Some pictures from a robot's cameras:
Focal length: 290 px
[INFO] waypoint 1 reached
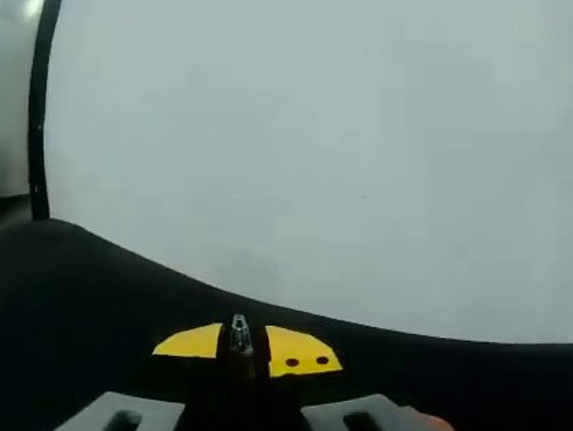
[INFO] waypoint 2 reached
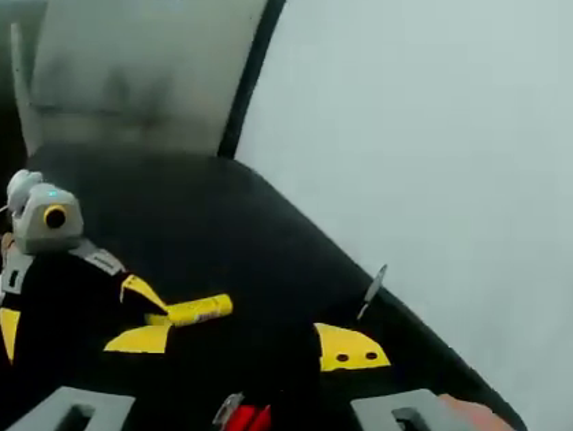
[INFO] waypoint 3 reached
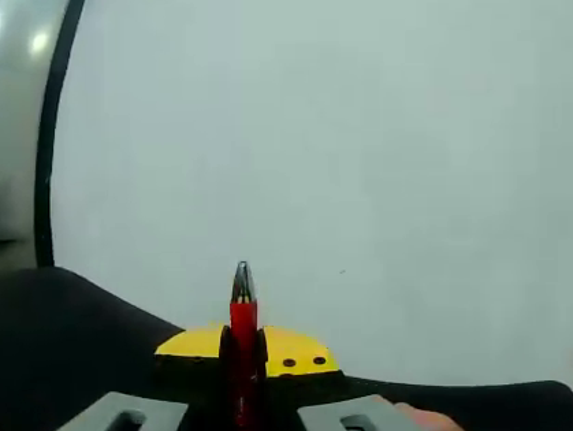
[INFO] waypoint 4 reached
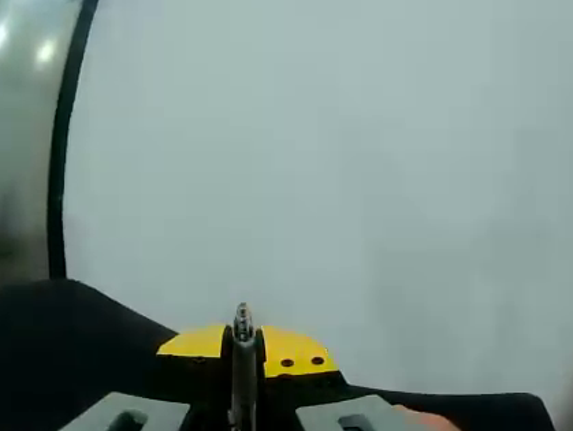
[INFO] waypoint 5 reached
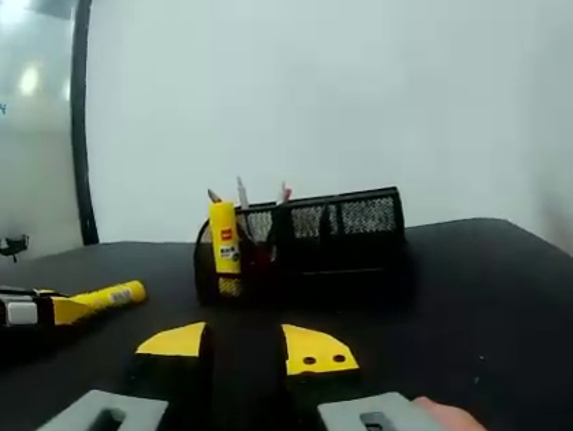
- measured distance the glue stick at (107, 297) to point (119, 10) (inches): 42.0
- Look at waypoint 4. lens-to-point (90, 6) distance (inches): 25.5
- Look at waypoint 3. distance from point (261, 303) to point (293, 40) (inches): 15.3
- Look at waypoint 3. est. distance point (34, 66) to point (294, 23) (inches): 30.8
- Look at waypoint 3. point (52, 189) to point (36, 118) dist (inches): 9.0
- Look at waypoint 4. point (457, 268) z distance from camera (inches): 13.7
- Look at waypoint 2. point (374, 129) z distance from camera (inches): 23.9
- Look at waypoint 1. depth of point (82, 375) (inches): 7.5
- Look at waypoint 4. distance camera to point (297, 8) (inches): 16.1
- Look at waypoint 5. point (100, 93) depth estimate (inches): 32.5
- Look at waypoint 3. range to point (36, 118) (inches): 22.6
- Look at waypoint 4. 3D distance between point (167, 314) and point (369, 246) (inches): 16.8
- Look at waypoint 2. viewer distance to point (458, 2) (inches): 15.6
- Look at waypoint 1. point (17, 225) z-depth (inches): 19.6
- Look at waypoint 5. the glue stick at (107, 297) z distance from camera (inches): 10.8
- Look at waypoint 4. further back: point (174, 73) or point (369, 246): point (174, 73)
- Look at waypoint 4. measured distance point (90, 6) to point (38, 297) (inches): 38.7
